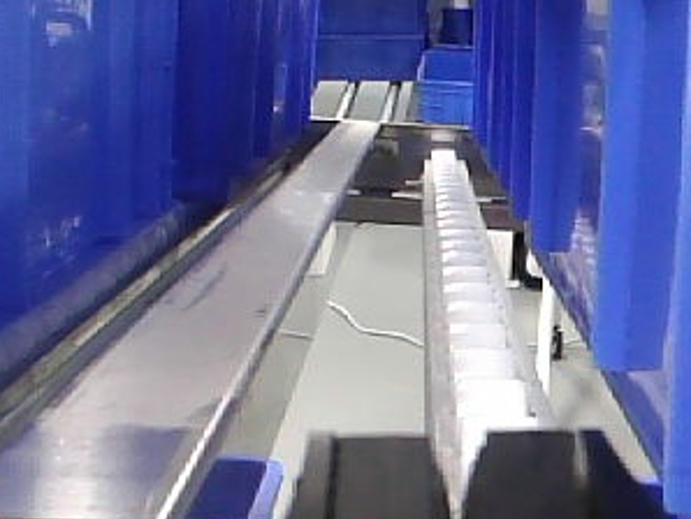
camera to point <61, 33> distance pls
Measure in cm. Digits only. 41.7
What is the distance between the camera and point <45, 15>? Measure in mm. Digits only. 396
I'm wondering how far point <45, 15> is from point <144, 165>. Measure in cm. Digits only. 16.4
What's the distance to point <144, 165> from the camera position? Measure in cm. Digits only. 55.5
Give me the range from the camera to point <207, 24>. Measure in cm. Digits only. 67.5
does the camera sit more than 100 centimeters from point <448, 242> no
